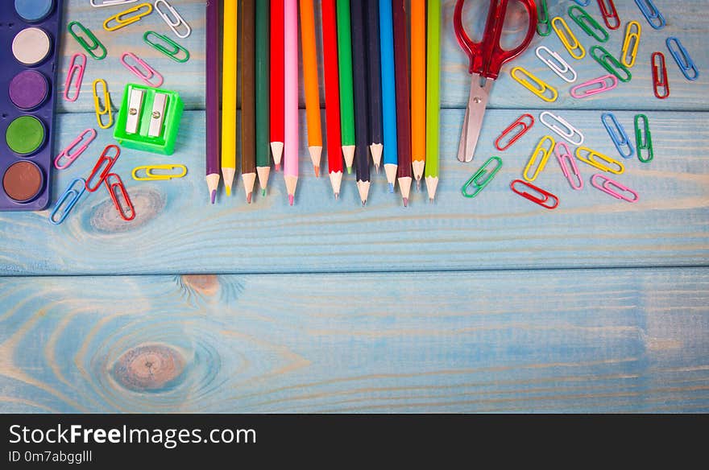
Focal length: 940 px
Operator: Give me the width of the red paper clip at (534, 197), please.
Robot: Looks like 0.8 cm.
Operator: The pink paper clip at (613, 187) — real length?
Robot: About 2.7 cm, I think.
Operator: What is the distance between the camera and the pink paper clip at (613, 187)?
Robot: 49.3 cm or so.
Operator: Can you estimate how long the blue paper clip at (65, 199) is?
Robot: It's 2.8 cm long.
Operator: From this photo, how wide is the green pencil sharpener at (149, 119)?
Robot: 3.1 cm or so.
Operator: How much does the green paper clip at (643, 141) measure along its longest side?
Robot: I'd say 2.6 cm.
Operator: Longest visible extent of the paper clip at (156, 175)?
Robot: I'd say 2.8 cm.
